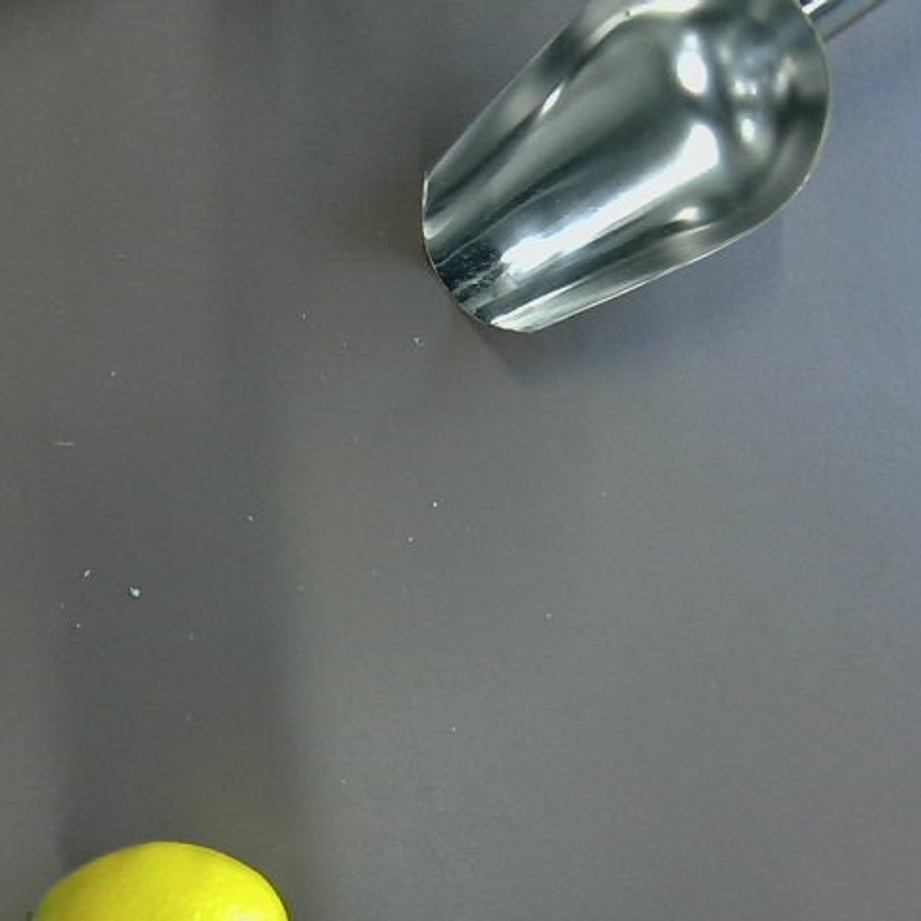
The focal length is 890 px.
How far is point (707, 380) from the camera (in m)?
0.344
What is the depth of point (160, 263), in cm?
33.7
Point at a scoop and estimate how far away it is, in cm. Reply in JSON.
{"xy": [626, 162], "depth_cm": 31.5}
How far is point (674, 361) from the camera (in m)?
0.344
